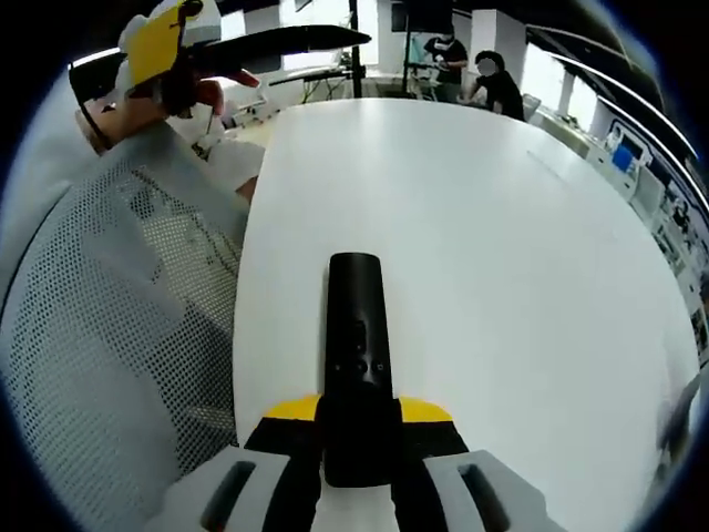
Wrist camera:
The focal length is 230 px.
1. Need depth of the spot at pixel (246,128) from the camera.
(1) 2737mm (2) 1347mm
(1)
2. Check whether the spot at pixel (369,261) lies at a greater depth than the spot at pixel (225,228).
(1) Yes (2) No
(2)
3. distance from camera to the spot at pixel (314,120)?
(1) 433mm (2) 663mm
(1)
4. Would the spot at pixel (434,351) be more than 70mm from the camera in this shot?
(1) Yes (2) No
(1)
